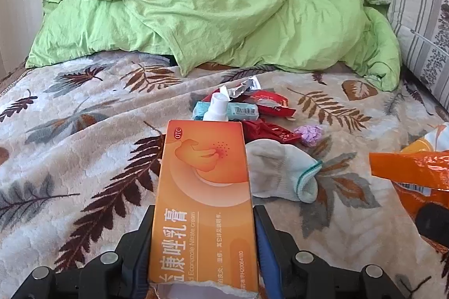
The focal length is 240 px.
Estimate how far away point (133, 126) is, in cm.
30.4
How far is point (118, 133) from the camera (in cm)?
28.9
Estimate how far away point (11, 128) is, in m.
0.310
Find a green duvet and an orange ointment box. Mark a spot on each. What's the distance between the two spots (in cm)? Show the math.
Green duvet: at (225, 1), depth ≈ 47.4 cm
Orange ointment box: at (203, 248), depth ≈ 9.3 cm
Difference across the image ≈ 38.2 cm
Depth difference = 47.4 − 9.3 = 38.1 cm
Distance = √(difference across the image² + depth difference²) = √(38.2² + 38.1²) = 54.0 cm
